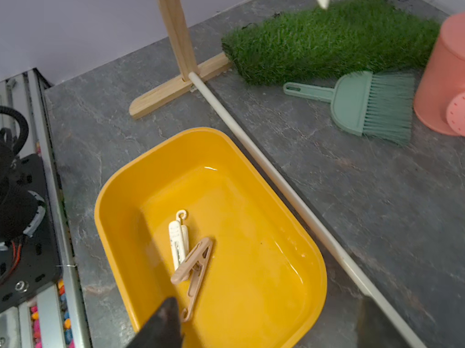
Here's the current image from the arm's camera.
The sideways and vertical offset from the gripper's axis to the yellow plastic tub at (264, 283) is 0.003 m left and 0.183 m down.
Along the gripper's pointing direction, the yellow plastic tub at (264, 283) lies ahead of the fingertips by 0.167 m.
